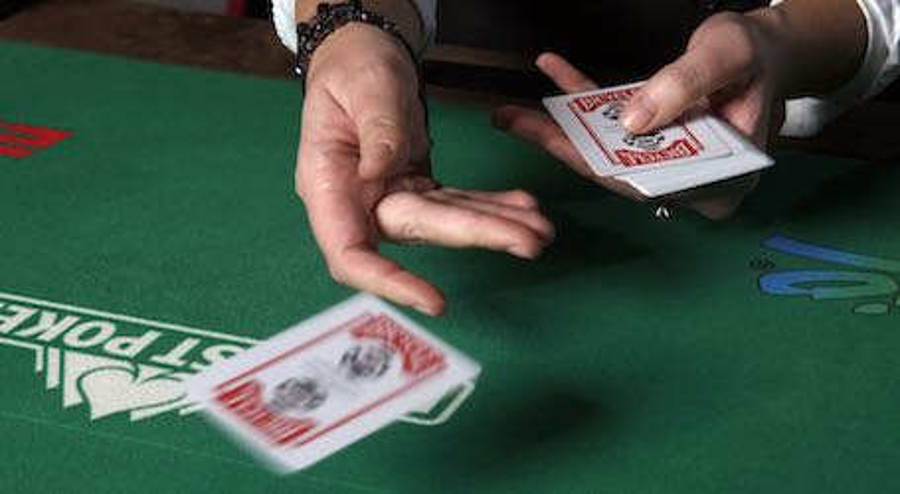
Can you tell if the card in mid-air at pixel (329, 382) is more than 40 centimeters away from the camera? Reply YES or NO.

YES

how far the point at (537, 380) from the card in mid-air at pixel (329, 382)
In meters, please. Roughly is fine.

Around 0.11 meters.

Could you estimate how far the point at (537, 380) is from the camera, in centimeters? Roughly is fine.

That's 88 centimeters.

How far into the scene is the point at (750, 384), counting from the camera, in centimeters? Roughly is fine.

The depth is 89 centimeters.

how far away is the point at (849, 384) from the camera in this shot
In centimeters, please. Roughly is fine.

89 centimeters or so.

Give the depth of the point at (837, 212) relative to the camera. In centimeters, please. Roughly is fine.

104 centimeters or so.

